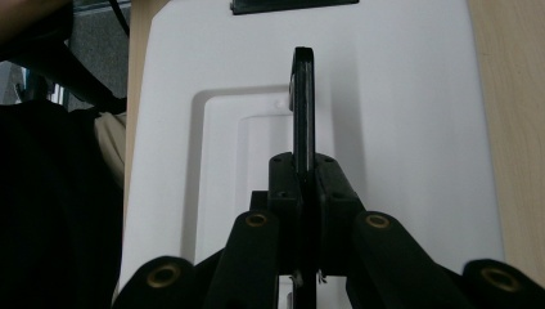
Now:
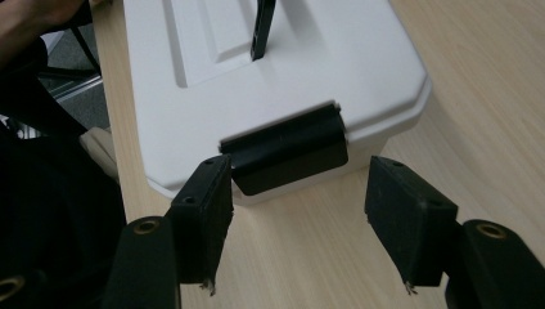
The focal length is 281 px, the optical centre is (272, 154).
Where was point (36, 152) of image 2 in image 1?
[46, 139]
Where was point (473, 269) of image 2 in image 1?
on the gripper
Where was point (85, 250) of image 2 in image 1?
[77, 266]
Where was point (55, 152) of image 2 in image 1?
[66, 141]
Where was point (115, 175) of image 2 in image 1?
[122, 179]
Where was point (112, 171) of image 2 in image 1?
[120, 175]
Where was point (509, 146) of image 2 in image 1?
out of view
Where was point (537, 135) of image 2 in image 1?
out of view
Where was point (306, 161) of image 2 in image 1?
out of view
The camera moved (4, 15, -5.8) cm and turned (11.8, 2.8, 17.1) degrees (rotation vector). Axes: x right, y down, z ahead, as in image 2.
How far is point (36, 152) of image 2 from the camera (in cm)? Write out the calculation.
Same point in image 1: (46, 139)
Lens distortion: small
With the camera's turn undone = (46, 139) rotated by (-11.8, -2.8, -17.1) degrees = (29, 272)
Disparity in y = 272 - 152 = 120 px
Pixels from centre = 272 - 154 = 118 px
Depth = (focal length * move down - pixels from centre * move ahead) / disparity = (281 * 15 - 118 * (-5.8)) / 120 = (4215 - (-684.4)) / 120 = 4899.4 / 120 = 40.8 cm
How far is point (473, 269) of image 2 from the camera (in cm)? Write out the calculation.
Same point in image 1: it moves with the camera, so can't triangulate
Depth by eye ≈ 5.9 cm
